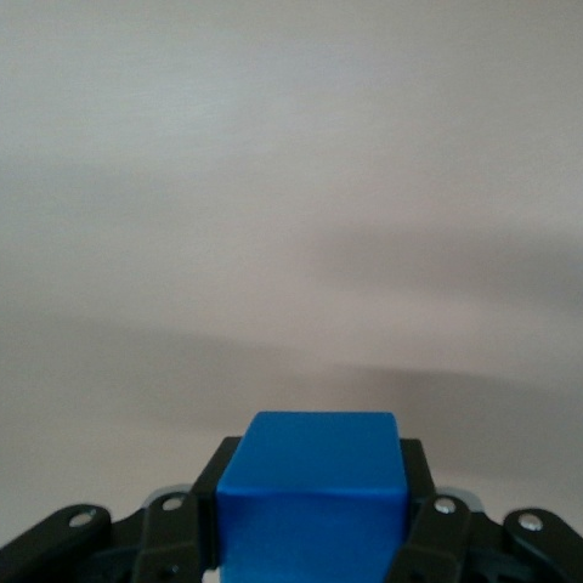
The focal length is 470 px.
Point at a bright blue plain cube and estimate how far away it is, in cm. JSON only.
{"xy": [311, 492], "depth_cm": 11.8}
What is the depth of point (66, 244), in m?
0.243
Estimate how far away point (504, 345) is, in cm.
24.0
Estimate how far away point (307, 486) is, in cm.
11.9
